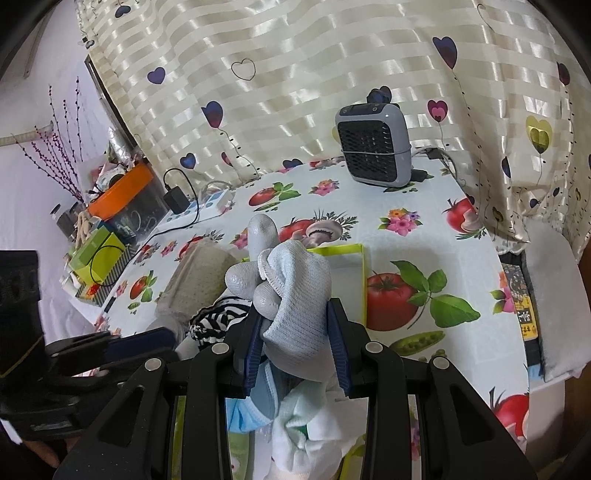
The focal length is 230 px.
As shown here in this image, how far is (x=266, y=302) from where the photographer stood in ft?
0.321

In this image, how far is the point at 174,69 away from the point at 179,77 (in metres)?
0.033

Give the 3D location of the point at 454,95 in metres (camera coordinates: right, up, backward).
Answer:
(0.301, 0.287, -0.272)

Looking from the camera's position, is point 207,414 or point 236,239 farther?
point 236,239

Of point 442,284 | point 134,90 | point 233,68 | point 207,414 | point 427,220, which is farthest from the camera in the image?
point 134,90

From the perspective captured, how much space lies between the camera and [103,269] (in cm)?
49.9

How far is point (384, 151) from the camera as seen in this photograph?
28.5 centimetres

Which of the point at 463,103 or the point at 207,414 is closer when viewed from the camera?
the point at 207,414

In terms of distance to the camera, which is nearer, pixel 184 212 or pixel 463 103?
pixel 463 103

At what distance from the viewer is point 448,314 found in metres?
0.165

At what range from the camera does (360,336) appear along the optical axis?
8.6 centimetres

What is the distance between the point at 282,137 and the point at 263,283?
0.444 metres

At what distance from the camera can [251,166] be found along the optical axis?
1.792 feet

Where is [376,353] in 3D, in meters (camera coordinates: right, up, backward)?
(0.030, -0.039, -0.074)

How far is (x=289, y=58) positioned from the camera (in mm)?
327

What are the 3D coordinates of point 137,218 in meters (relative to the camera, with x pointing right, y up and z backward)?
(-0.523, 0.100, -0.626)

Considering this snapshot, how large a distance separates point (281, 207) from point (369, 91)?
0.950ft

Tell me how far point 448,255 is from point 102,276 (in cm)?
79.1

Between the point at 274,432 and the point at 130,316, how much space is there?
408mm

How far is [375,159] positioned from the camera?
1.004 ft

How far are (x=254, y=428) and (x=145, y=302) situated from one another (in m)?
0.368

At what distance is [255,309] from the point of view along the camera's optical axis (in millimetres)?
104

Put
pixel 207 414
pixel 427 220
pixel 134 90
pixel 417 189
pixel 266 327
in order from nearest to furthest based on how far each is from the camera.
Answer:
1. pixel 207 414
2. pixel 266 327
3. pixel 427 220
4. pixel 417 189
5. pixel 134 90
